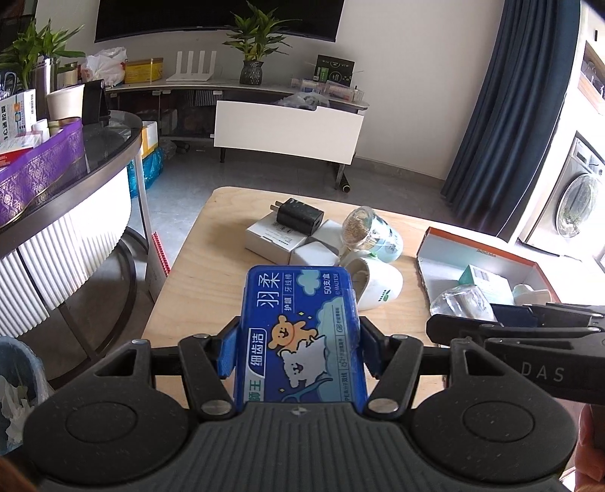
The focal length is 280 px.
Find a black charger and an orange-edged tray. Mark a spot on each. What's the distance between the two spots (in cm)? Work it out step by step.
Black charger: at (301, 217), depth ≈ 31.1 cm
Orange-edged tray: at (452, 253), depth ≈ 35.5 cm
Difference in the image plane ≈ 21.5 cm
Depth difference = 35.5 − 31.1 = 4.4 cm
Distance = √(difference in the image plane² + depth difference²) = √(21.5² + 4.4²) = 21.9 cm
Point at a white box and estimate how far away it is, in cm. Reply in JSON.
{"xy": [270, 236], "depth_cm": 30.2}
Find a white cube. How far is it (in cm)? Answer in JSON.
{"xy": [314, 254], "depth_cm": 29.0}
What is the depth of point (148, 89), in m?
0.980
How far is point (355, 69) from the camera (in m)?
1.231
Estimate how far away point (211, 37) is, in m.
1.066
